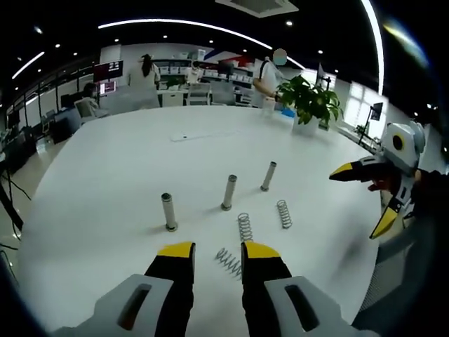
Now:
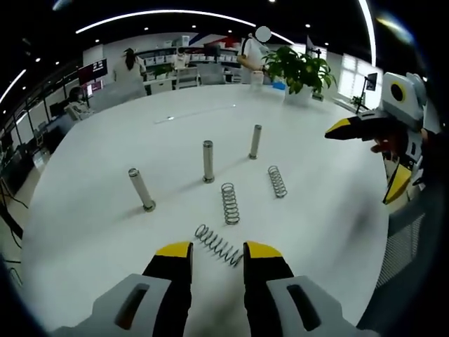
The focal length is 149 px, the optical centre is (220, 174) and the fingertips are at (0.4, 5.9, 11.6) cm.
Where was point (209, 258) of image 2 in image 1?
[228, 275]
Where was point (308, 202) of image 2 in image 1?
[308, 233]
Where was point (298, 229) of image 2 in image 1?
[299, 255]
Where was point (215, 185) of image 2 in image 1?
[231, 213]
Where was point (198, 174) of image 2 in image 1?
[216, 201]
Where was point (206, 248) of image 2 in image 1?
[225, 267]
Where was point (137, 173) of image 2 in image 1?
[170, 198]
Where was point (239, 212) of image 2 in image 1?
[252, 238]
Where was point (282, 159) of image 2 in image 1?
[289, 191]
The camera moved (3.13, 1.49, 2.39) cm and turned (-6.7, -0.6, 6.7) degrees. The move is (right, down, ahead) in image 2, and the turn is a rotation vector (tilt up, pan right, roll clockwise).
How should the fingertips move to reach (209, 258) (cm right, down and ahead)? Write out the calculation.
In image 1: (228, 275)
Lens distortion: too large to triangulate
Depth ≈ 12.4 cm
Right of the camera ≈ -1.1 cm
Down from the camera ≈ 7.9 cm
Offset = (right, down, depth) - fingertips = (-1.1, 7.9, 12.4) - (0.4, 5.9, 11.6) = (-1.5, 2.0, 0.8) cm
Between the fingers? no
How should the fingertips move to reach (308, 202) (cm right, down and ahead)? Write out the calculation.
In image 1: (308, 233)
Lens distortion: too large to triangulate
Depth ≈ 17.4 cm
Right of the camera ≈ 11.9 cm
Down from the camera ≈ 3.7 cm
Offset = (right, down, depth) - fingertips = (11.9, 3.7, 17.4) - (0.4, 5.9, 11.6) = (11.5, -2.2, 5.8) cm
Between the fingers? no
